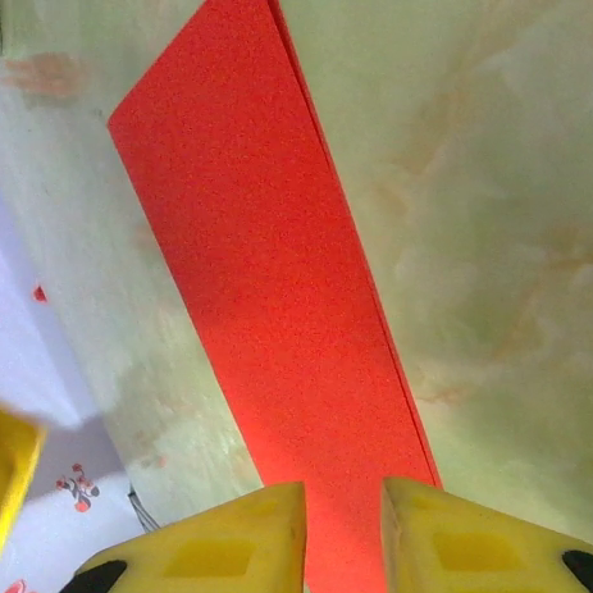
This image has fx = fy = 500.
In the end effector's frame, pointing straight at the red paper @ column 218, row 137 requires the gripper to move up.
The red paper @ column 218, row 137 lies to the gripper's left.
